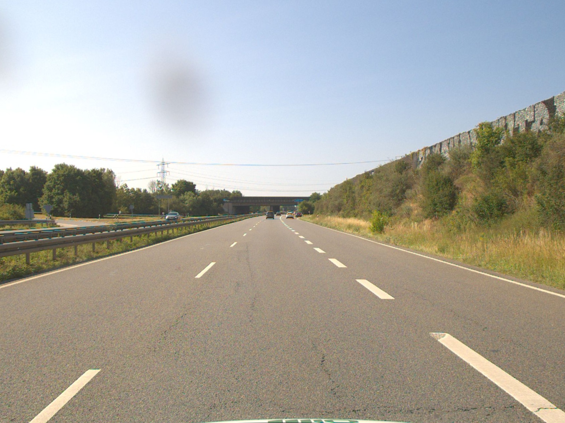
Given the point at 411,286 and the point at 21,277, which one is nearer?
the point at 411,286

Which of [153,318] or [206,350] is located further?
[153,318]

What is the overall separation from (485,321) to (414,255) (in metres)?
13.0

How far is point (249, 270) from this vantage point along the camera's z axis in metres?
15.2

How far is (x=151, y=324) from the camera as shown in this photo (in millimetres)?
7893

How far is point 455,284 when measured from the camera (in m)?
12.5

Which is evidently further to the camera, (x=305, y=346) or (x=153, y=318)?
(x=153, y=318)

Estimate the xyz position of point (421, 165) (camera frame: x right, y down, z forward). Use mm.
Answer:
(12633, -3990, 51695)

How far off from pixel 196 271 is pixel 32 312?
6303mm

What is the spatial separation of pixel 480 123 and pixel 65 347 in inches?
1526

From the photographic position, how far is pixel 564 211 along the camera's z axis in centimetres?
2026

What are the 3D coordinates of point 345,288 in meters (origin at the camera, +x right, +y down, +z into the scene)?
(1.31, 1.52, 11.87)

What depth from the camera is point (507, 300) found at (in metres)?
10.2

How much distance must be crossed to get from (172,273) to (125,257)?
6.48 meters

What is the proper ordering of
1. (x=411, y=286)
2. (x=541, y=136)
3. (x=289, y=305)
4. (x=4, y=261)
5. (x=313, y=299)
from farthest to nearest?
(x=541, y=136) > (x=4, y=261) > (x=411, y=286) > (x=313, y=299) > (x=289, y=305)

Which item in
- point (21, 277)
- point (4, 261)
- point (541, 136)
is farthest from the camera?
point (541, 136)

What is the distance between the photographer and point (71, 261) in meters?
17.4

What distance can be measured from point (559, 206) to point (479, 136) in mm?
15144

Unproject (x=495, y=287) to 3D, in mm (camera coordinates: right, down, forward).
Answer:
(4478, 1531, 11982)

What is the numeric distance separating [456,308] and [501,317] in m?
0.83

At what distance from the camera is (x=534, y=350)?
21.0 ft

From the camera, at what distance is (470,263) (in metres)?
17.7

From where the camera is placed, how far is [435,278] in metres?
13.7
